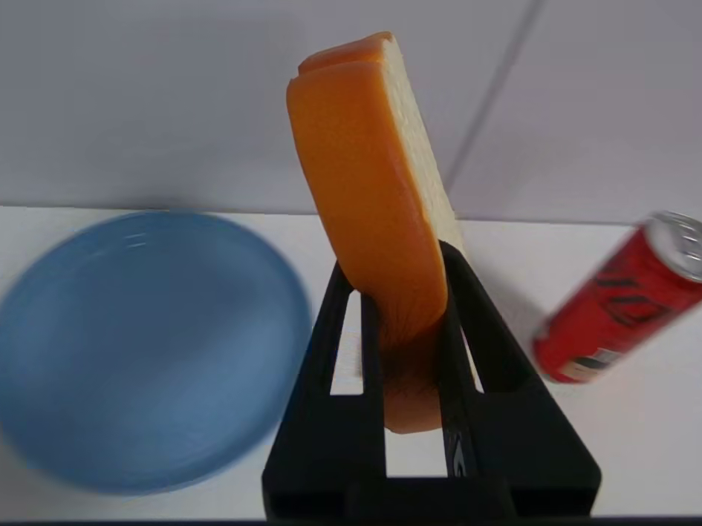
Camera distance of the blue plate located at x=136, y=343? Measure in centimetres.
33.0

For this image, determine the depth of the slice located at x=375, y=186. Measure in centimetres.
10.1

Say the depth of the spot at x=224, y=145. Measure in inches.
14.1

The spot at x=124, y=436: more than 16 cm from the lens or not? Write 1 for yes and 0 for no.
1

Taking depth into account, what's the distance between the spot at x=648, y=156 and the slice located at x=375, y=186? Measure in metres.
0.415

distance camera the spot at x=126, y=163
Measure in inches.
14.2

